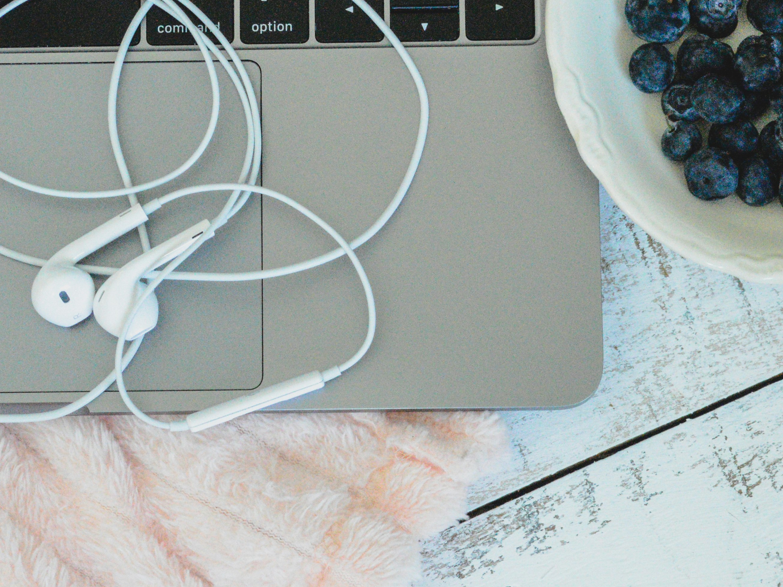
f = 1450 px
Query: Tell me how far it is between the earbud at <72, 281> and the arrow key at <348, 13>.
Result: About 3.8 in.
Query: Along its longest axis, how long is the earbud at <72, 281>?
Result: About 1.4 in.
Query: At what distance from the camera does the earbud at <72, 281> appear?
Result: About 14.1 in.
